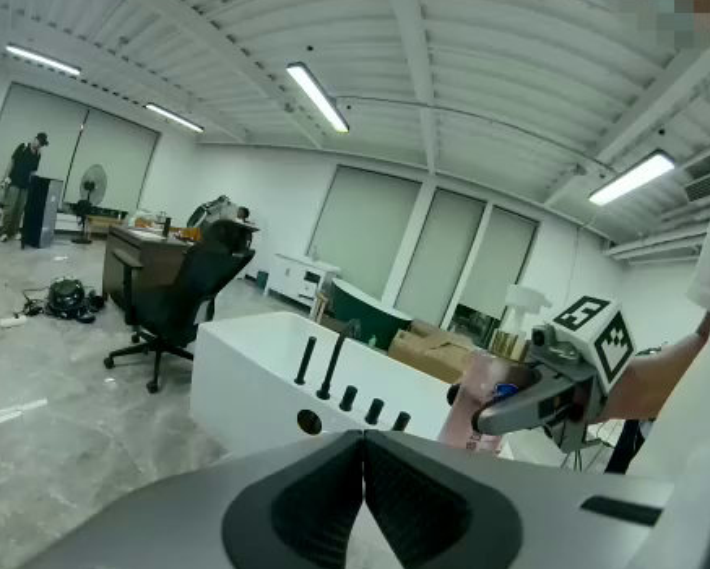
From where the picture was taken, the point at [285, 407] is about 0.86 m away.
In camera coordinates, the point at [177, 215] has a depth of 5.36 m.
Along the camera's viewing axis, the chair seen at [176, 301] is 1.13 m out.
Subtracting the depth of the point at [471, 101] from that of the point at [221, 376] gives -1.06 m.
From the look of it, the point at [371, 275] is 3.97 m from the camera.
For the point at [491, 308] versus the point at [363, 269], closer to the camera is the point at [491, 308].
